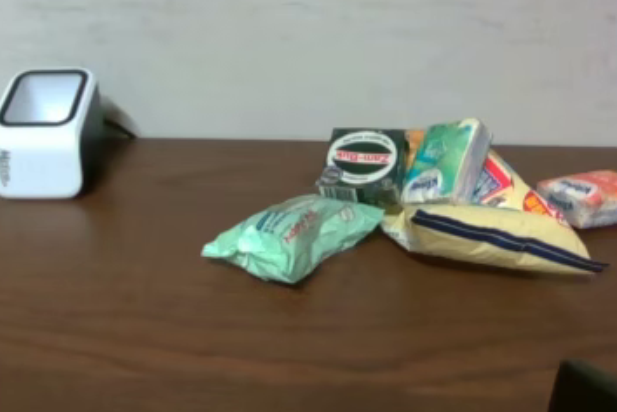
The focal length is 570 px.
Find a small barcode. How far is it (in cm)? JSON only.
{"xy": [344, 194], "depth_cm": 44.0}
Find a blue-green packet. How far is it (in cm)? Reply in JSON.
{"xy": [312, 227], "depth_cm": 41.2}
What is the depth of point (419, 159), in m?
0.448
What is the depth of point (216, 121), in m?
0.615
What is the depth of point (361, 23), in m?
0.546
